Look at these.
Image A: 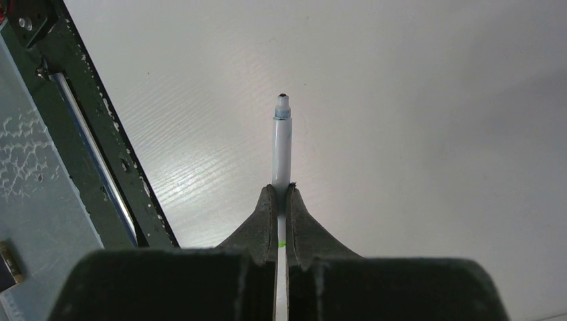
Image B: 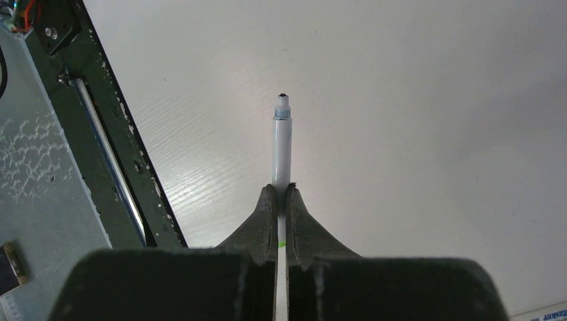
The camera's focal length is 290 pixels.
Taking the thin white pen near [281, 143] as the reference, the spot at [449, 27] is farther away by 2.6 inches.
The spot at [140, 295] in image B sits 1.2 inches from the camera.
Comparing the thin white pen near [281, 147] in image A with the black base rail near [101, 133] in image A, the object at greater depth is the black base rail.
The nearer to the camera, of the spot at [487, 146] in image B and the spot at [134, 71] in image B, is the spot at [487, 146] in image B.
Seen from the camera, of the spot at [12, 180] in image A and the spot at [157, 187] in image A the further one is the spot at [12, 180] in image A.
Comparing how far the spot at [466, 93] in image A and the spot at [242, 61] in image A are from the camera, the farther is the spot at [242, 61] in image A.
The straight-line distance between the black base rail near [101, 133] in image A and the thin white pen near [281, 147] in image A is 11.4 inches.
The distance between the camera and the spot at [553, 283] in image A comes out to 7.2 inches.
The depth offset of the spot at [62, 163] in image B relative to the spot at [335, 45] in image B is 6.5 inches.
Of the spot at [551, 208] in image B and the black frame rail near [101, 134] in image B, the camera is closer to the spot at [551, 208] in image B.
